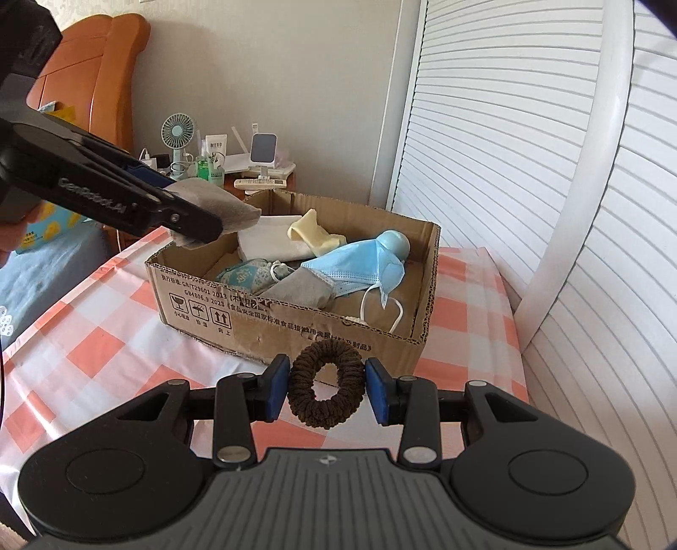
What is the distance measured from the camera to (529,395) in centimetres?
34.7

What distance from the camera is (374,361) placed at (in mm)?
129

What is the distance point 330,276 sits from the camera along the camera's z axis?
34.6 centimetres

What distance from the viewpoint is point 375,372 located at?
118mm

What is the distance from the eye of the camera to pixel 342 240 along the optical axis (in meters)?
0.403

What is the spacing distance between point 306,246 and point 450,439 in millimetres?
281

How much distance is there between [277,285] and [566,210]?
13.72 inches

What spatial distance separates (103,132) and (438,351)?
97.2cm

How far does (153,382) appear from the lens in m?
0.248

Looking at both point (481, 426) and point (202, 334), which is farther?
point (202, 334)

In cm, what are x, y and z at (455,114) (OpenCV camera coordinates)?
(29.0, -40.4, 59.7)

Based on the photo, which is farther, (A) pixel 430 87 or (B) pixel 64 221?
(A) pixel 430 87

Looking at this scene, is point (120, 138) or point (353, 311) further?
point (120, 138)

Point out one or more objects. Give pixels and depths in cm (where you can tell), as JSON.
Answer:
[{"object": "blue face mask", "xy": [359, 267], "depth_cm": 35.4}, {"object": "checked tablecloth", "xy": [84, 339], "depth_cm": 27.1}, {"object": "brown hair tie", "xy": [327, 381]}, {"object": "cardboard box", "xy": [296, 334], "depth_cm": 24.1}, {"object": "tabletop", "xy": [105, 330], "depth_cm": 28.7}]

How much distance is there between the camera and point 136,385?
241mm

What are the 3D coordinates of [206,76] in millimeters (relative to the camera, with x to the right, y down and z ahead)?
(-387, -679, 776)

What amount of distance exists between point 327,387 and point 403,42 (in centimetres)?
102.8

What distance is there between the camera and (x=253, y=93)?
2.756ft
